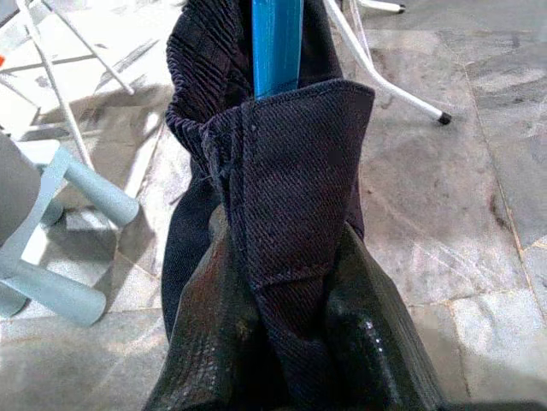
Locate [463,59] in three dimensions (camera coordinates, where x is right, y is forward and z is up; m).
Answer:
(0.581, 1.056, 0.432)

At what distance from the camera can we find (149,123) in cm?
115.8

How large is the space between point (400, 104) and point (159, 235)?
2.517ft

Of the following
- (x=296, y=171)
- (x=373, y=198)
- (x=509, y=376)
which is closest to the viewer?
(x=296, y=171)

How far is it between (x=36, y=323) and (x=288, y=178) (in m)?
1.028

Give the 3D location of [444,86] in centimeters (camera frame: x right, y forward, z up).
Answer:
(49.7, 100.8, 33.3)

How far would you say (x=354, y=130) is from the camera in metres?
0.062

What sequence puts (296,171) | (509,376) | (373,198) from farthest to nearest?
(373,198)
(509,376)
(296,171)

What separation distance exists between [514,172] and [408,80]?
0.407 m

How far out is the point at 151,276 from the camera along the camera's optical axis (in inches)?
33.38

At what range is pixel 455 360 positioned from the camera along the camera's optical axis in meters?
0.649

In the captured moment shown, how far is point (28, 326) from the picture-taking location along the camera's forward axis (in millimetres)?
849

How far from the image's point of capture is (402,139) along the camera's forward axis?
934mm

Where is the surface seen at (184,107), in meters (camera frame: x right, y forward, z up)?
(-0.025, 0.096, 0.026)

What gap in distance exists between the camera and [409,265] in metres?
0.755

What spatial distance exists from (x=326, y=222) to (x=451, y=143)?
966mm

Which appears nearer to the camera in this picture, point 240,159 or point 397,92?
point 240,159

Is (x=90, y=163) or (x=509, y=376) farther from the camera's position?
(x=90, y=163)

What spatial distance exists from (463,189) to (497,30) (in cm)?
64.0

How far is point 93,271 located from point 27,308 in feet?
0.594

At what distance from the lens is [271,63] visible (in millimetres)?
80

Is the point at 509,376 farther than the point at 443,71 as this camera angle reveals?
No

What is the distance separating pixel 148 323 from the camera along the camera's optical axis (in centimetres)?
78.9
